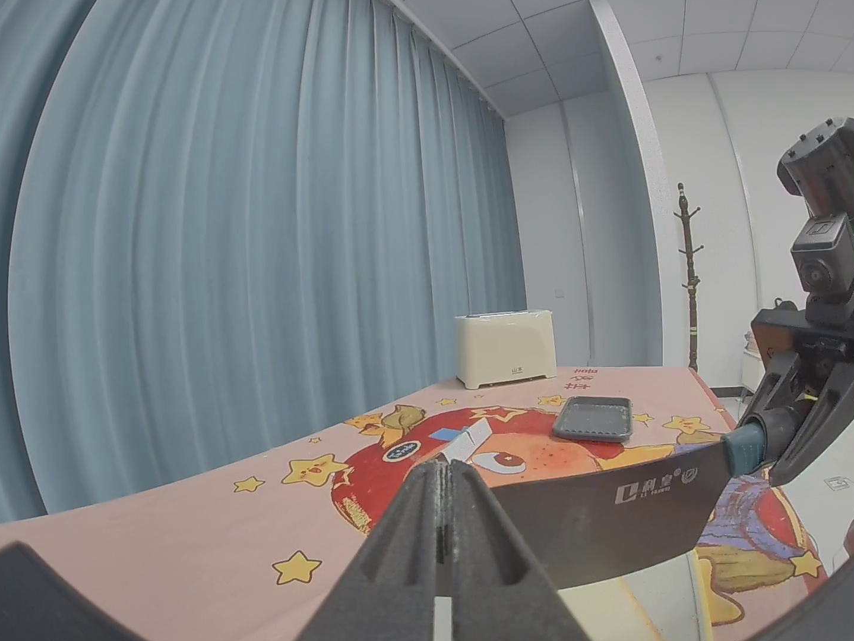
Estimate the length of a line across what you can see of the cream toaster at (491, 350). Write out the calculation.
True span ≈ 23.3 cm
Endpoints: (457, 353), (554, 345)
Span in pixels = √((554 − 457)² + (353 − 345)²) = 97 px
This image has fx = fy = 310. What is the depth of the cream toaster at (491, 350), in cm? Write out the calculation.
Distance = focal length × true span / span in pixels = 310 × 23.3 / 97 = 74.5 cm
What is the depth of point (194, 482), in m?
0.285
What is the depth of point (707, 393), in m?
0.430
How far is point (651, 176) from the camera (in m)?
1.365
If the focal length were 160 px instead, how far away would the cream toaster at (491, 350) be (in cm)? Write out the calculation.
Distance = focal length × true span / span in pixels = 160 × 23.3 / 97 = 38.4 cm
